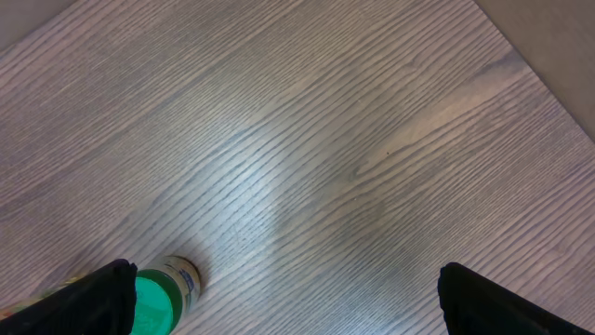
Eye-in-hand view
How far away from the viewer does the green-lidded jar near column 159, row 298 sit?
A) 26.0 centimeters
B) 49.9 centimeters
A

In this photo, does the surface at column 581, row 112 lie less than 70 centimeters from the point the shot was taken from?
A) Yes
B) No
A

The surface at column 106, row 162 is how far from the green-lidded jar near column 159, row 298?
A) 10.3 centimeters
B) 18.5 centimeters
B

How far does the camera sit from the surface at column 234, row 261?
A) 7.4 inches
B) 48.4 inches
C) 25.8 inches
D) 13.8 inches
D

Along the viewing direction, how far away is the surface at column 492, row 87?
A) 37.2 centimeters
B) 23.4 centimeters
A

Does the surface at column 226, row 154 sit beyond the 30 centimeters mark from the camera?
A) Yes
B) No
A

